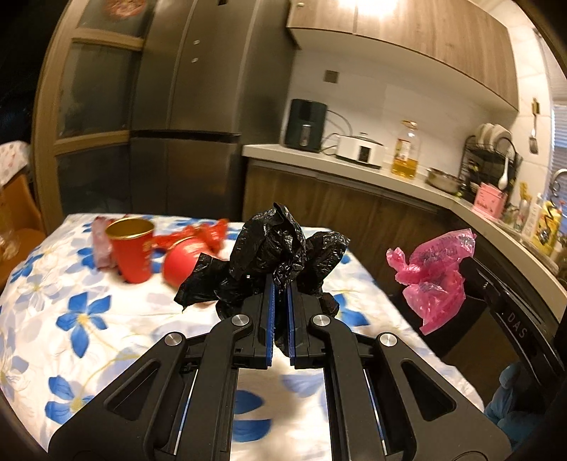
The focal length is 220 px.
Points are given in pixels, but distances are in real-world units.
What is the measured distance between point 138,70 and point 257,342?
1.498 meters

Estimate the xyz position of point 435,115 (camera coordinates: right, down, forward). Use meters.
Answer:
(1.054, -0.754, 1.048)

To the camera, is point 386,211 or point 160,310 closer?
point 160,310

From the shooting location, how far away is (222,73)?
0.701 meters

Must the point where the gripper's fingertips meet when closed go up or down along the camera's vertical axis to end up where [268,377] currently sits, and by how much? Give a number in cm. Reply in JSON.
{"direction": "down", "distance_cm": 12.8}

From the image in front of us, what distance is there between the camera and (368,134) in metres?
1.240

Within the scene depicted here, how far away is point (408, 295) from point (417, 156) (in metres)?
1.181

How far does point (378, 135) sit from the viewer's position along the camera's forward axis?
1225mm

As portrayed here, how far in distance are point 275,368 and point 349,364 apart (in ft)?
0.624

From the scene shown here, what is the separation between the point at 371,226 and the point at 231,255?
90.1 cm

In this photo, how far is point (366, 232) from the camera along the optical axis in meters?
0.924

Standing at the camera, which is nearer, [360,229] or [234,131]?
[234,131]

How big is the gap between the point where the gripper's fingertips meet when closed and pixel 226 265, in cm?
3.6

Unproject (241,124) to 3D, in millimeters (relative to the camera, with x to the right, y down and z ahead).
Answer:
(-168, -434, 846)

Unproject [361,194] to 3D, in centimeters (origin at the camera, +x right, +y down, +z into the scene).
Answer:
(34.6, -13.3, 87.4)

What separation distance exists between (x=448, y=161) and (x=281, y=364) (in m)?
1.613

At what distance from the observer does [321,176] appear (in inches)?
35.27

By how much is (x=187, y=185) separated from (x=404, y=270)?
3.158 feet

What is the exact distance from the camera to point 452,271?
0.484 ft

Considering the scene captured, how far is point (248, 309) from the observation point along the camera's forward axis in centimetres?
8.7

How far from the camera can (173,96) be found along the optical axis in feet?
2.589

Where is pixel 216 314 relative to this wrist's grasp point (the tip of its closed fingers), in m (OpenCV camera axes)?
(-0.084, 0.080, 0.125)

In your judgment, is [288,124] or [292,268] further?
[288,124]

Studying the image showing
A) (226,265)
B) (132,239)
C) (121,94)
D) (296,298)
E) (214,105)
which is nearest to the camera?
(296,298)

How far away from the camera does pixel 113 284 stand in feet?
0.806

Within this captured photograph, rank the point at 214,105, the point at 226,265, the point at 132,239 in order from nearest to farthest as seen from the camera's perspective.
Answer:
the point at 226,265
the point at 132,239
the point at 214,105

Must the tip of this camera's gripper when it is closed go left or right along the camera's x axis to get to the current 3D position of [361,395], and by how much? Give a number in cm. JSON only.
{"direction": "right", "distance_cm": 2.2}
